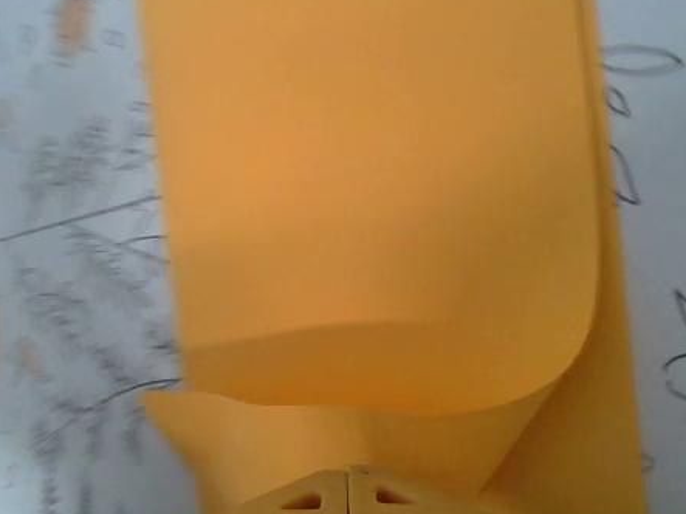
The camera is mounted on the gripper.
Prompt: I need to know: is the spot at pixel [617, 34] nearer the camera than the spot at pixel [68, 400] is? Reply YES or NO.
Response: YES

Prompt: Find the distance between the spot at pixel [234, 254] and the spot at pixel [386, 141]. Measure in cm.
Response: 4.4

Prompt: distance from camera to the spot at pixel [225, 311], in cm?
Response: 13.3

